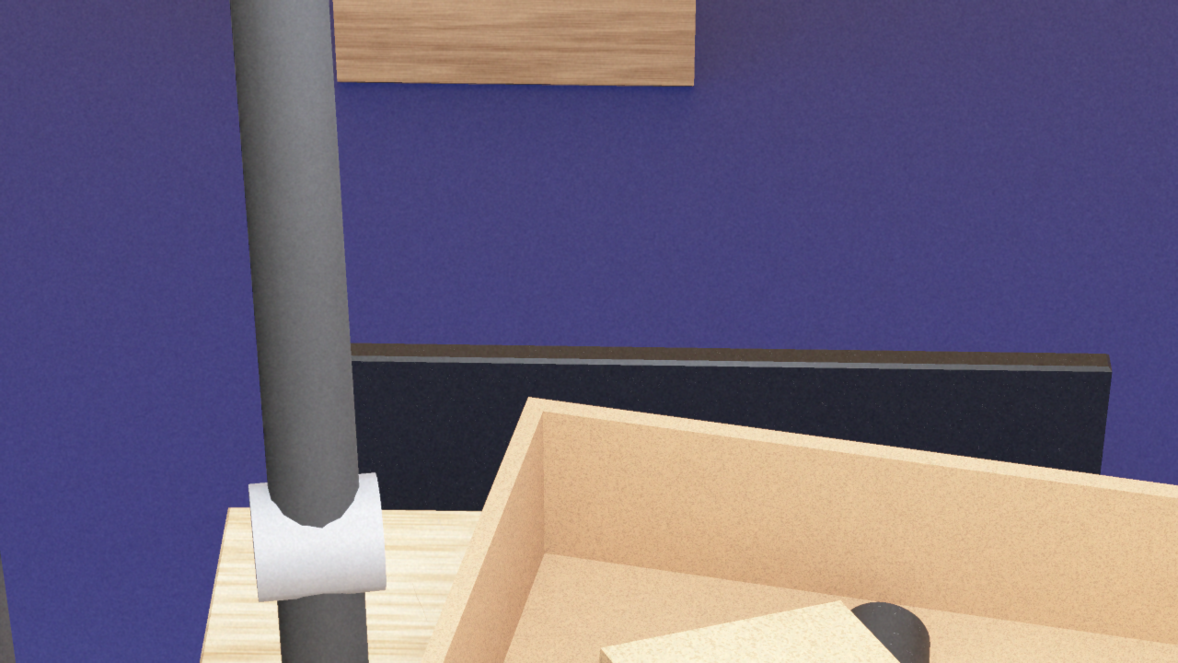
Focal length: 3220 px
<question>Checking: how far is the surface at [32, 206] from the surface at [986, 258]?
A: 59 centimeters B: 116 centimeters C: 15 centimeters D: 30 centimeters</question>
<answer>B</answer>
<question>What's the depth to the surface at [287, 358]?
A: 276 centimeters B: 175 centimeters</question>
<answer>B</answer>
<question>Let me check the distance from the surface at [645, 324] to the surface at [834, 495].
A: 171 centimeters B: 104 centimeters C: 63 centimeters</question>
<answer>A</answer>
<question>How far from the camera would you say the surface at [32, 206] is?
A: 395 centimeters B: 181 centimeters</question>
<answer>A</answer>
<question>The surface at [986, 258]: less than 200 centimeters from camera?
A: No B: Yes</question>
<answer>A</answer>
